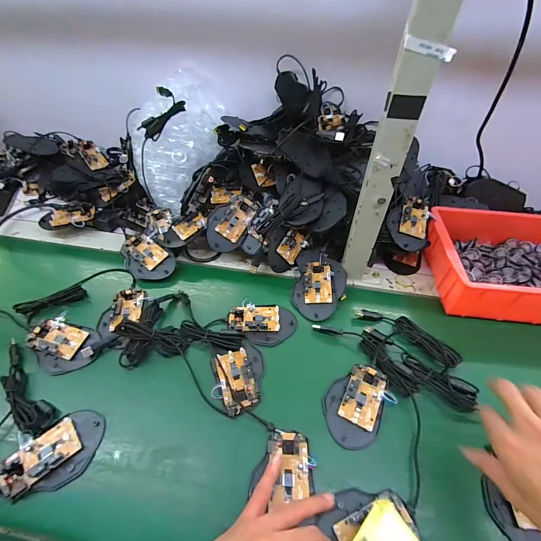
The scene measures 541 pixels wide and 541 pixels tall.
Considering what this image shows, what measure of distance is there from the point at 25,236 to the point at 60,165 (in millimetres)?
206

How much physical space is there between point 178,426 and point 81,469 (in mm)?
113

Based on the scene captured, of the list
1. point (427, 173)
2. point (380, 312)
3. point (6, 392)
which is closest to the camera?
point (6, 392)

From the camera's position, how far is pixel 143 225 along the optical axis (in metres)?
0.598

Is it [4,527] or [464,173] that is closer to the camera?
[4,527]

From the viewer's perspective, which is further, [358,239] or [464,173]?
[464,173]

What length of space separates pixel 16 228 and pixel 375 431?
750 millimetres

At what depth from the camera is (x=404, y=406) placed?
15.48 inches

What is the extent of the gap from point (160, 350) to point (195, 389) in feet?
0.269

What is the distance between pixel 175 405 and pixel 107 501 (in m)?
0.113

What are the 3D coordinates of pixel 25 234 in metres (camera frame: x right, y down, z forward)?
(-0.496, -0.072, 0.603)

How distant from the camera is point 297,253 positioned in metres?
0.547

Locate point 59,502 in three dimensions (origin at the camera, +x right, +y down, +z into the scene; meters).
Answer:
(-0.231, 0.253, 0.325)

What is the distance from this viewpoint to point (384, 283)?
1.759 ft

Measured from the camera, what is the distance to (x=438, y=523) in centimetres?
33.5

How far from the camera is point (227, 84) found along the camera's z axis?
617 millimetres

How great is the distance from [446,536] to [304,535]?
182 mm

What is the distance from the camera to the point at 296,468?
33.9 cm

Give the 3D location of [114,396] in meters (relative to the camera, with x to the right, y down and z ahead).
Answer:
(-0.209, 0.169, 0.399)

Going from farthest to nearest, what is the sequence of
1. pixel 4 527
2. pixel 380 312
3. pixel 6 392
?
pixel 380 312, pixel 6 392, pixel 4 527

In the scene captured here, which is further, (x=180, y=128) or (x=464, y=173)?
(x=464, y=173)

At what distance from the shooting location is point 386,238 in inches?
20.84

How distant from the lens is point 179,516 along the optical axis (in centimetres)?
31.6
